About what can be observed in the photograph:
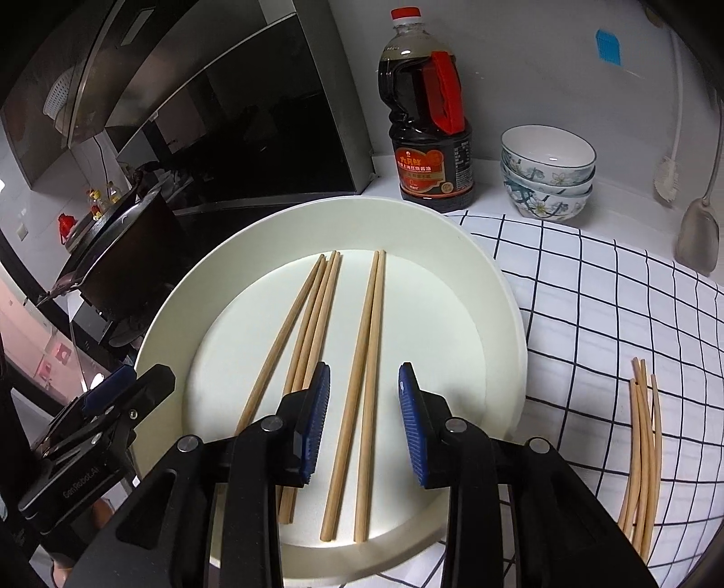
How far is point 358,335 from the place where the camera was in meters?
0.207

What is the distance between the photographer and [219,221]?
19.80 inches

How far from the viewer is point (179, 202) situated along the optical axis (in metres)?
0.627

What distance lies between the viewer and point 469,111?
11.26 inches

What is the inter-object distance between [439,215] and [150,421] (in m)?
0.278

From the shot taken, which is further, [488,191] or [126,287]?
[488,191]

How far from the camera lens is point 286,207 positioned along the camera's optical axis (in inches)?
17.78

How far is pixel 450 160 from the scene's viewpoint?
0.872 ft

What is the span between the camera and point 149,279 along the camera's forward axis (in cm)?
26.4

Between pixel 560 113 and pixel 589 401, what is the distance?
0.335 meters

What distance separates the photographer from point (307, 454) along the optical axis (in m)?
0.073

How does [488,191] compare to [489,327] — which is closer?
[489,327]

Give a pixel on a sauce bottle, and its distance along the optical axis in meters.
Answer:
[428,122], 0.246 meters

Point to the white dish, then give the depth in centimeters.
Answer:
(507, 290), 13.6 centimeters

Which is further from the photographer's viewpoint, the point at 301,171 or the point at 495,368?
the point at 301,171

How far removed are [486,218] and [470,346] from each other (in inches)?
6.81

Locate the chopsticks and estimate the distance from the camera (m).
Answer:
[369, 344], 0.200 m

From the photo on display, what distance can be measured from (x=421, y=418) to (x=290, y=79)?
1.293 feet

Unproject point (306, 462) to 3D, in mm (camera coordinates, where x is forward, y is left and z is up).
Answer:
(70, 16, -44)

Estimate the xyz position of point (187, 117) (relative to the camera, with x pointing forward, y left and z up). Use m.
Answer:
(0.360, 0.340, 0.370)
